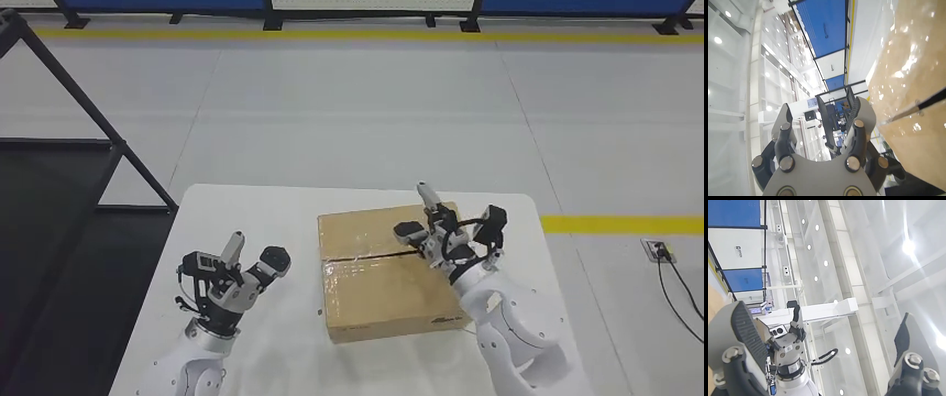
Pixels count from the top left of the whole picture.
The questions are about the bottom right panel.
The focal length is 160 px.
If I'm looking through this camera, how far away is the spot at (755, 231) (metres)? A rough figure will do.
Close to 2.93 metres.
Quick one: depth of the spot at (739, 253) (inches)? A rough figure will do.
Its depth is about 133 inches.
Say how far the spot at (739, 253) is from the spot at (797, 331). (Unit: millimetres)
Around 3643 millimetres.
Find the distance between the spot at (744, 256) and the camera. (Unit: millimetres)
Estimated at 3536 millimetres.
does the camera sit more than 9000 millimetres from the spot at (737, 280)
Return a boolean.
False
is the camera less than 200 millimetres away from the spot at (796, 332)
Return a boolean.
False
